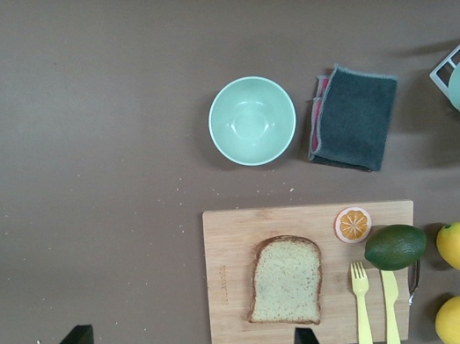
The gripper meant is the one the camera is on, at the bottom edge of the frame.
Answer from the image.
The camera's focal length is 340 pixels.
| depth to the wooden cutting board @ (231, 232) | 0.536 meters |
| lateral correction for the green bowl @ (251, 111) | 0.060 meters to the right |
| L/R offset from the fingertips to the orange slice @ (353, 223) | 0.221 meters to the right |
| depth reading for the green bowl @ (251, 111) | 0.499 meters |
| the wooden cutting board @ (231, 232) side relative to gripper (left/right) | right |
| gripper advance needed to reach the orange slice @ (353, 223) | 0.363 meters |
